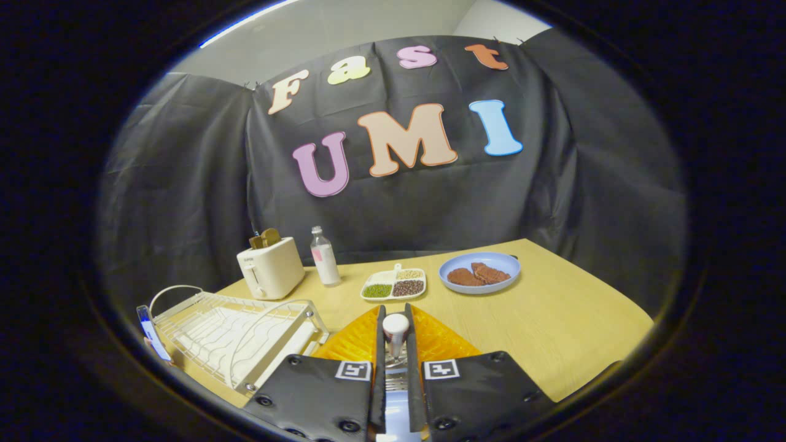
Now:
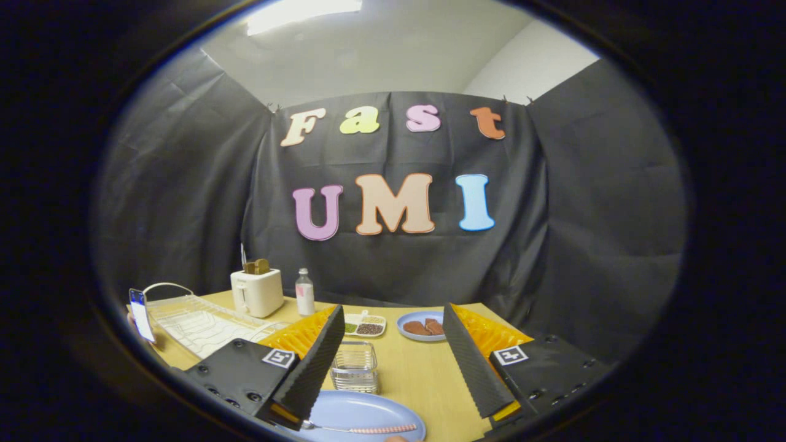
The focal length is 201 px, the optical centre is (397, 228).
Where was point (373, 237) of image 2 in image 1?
[390, 178]
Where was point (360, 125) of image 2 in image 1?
[349, 73]
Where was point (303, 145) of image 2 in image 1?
[293, 106]
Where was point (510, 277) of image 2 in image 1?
[551, 206]
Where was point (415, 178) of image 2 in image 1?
[424, 109]
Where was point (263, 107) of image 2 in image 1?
[240, 88]
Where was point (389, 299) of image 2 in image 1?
[422, 247]
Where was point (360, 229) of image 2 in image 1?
[374, 171]
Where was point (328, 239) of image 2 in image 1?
[341, 191]
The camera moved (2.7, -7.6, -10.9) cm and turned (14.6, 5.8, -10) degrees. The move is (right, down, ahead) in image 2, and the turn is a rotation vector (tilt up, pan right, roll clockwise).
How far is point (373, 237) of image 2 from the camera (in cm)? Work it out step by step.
Same point in image 1: (390, 178)
Lens distortion: too large to triangulate
Estimated depth: about 92.9 cm
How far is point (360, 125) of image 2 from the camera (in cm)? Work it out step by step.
Same point in image 1: (349, 73)
Lens distortion: too large to triangulate
Estimated depth: about 102.1 cm
